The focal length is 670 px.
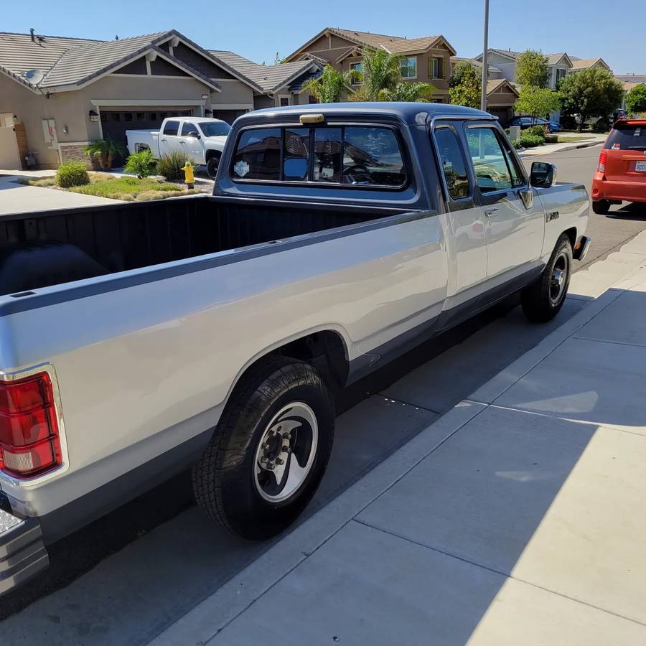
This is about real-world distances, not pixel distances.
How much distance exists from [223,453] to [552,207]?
165 inches

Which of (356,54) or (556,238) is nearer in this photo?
(556,238)

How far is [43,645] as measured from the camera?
2.61m

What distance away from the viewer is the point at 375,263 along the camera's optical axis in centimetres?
347

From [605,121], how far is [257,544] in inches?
2315

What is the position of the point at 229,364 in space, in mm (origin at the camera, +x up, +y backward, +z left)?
(-168, -2676, 375)

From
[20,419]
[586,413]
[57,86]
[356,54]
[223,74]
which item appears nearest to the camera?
[20,419]

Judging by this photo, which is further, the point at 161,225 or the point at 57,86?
the point at 57,86

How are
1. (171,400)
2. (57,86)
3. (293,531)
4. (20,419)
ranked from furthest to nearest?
(57,86), (293,531), (171,400), (20,419)

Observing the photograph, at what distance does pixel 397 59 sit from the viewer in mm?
31844

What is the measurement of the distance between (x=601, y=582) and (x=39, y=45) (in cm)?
3557

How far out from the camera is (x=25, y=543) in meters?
2.14

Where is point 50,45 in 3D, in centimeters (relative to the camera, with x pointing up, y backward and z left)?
(1349, -3250, 1325)

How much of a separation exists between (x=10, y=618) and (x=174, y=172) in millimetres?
19459

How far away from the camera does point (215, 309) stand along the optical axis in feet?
8.43

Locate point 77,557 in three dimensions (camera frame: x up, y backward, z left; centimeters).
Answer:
(-111, -316, 116)

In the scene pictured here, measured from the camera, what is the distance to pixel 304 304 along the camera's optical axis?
3.03 metres

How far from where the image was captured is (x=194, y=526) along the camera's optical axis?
3389 millimetres

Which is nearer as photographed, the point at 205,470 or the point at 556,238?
the point at 205,470

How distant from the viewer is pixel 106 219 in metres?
4.26

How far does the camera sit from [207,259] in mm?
2641

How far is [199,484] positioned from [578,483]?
2.07 meters

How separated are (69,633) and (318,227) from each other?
2.78m
